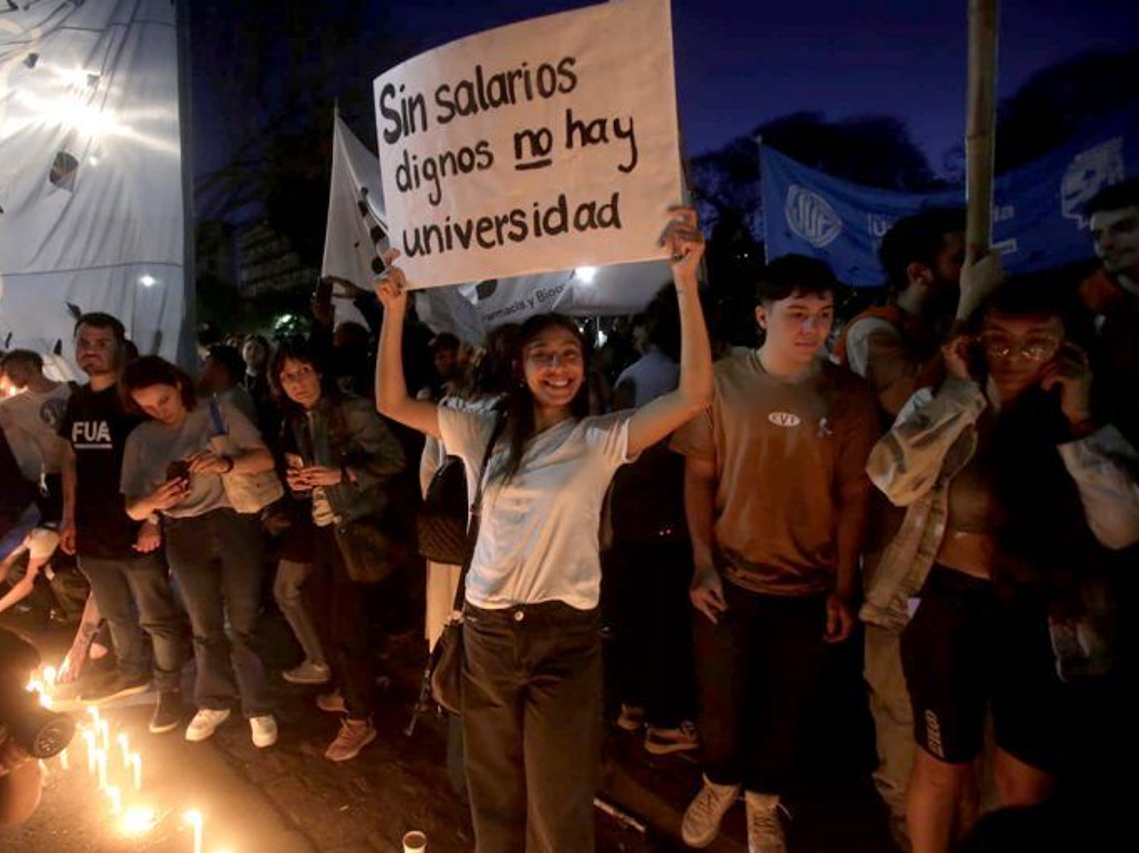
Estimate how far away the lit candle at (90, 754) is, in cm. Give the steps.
Opposite edges: (89, 728), (93, 775)
Real size ≈ 26.5 cm
Apparent size = √((93 - 89)² + (775 - 728)²) = 47 px
Focal length ≈ 690 px
Depth = focal length · real size / apparent size = 690 · 26.5 / 47 = 389.0 cm
